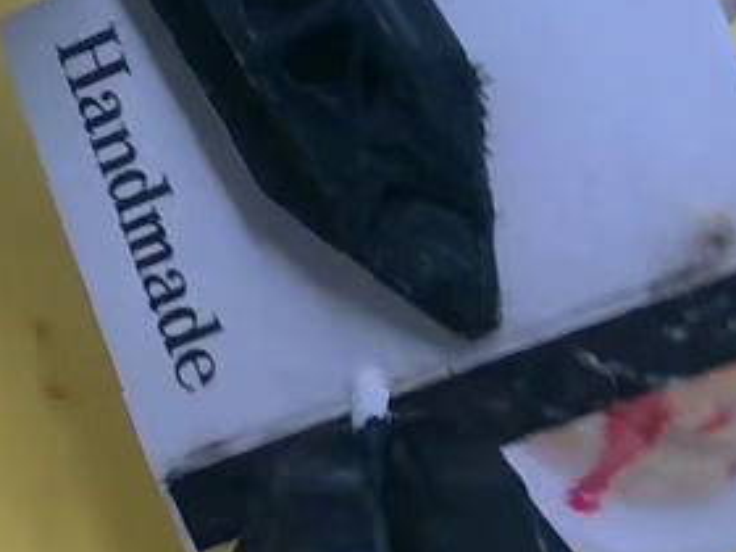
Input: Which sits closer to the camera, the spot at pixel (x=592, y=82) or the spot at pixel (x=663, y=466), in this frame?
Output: The spot at pixel (x=592, y=82).
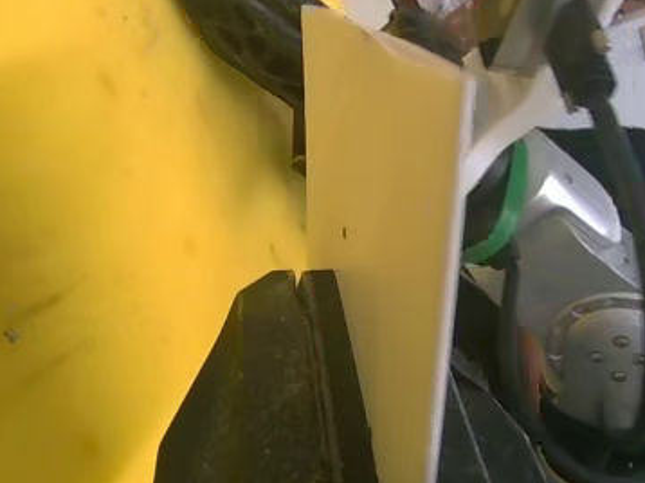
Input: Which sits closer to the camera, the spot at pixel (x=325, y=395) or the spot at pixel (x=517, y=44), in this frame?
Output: The spot at pixel (x=325, y=395).
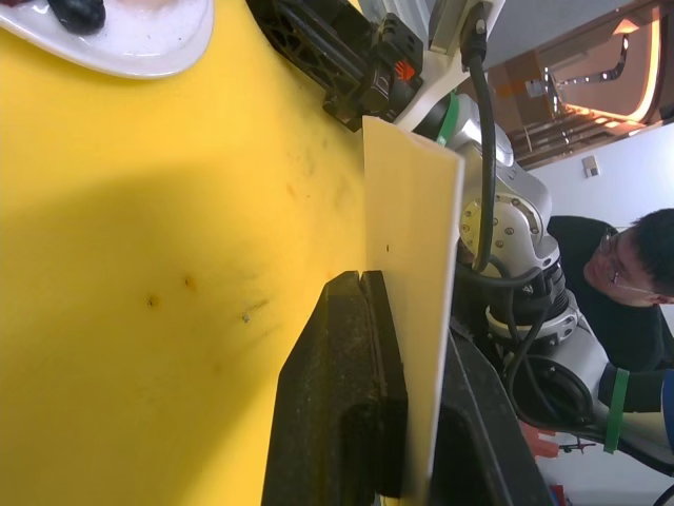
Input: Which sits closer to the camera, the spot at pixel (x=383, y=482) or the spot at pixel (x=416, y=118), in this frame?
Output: The spot at pixel (x=383, y=482).
